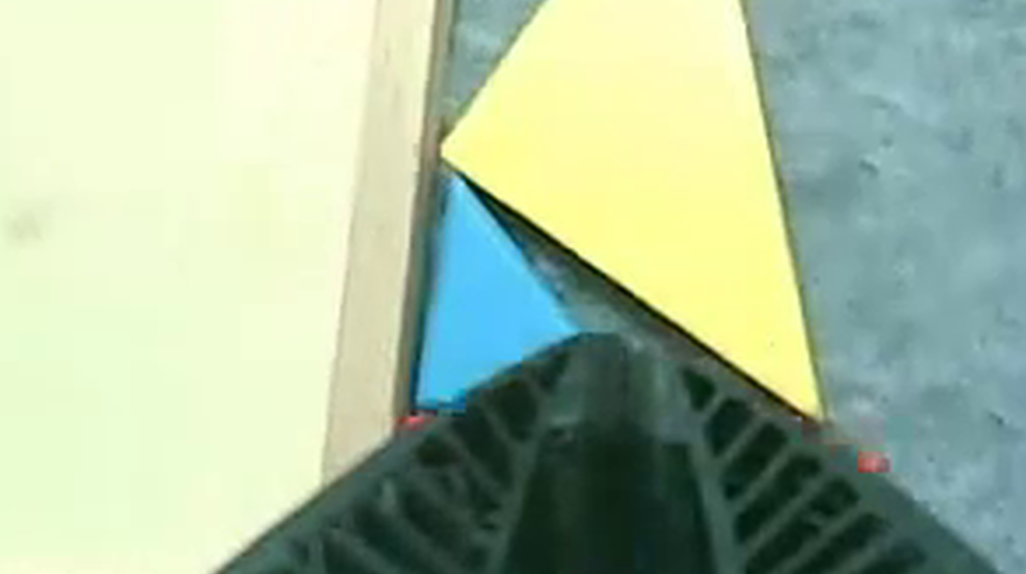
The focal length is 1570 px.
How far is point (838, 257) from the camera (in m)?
0.230
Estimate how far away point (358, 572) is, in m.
0.096
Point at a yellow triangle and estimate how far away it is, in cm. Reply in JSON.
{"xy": [614, 124], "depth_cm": 23.2}
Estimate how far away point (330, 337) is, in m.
0.227
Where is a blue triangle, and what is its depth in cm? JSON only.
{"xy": [491, 309], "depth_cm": 22.9}
